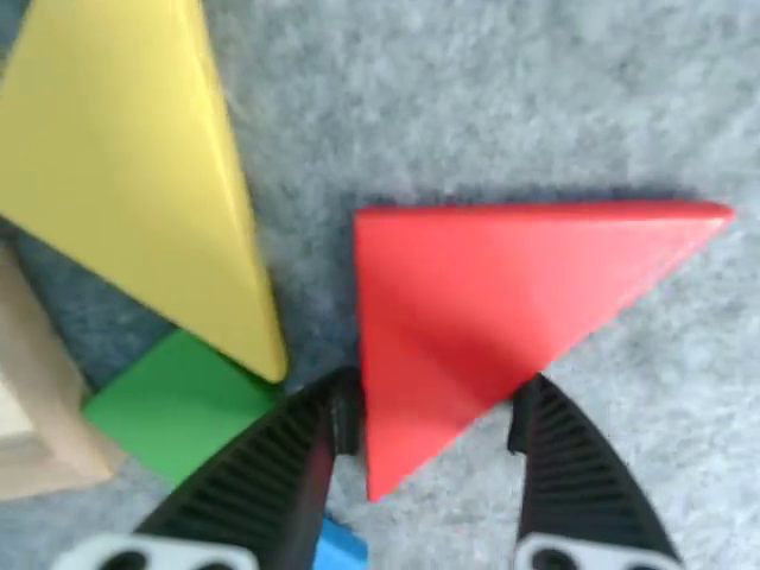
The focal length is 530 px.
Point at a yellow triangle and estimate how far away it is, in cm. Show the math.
Position in the image: (120, 166)
Endpoints: (17, 224), (240, 170)
Size in the image = sqrt((240 - 17)^2 + (224 - 170)^2) = 229 px
Physical size ≈ 4.2 cm
Depth = focal length * physical size / size in the image = 530 * 4.2 / 229 = 9.7 cm
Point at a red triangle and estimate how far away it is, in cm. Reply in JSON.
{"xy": [476, 296], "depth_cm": 10.2}
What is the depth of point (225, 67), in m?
0.10
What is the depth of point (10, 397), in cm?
12.3
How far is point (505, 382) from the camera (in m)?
0.11
